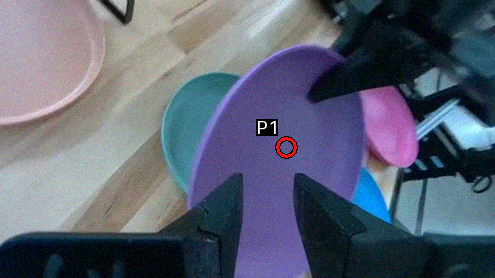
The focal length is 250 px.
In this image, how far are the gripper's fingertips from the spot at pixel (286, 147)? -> 108 mm
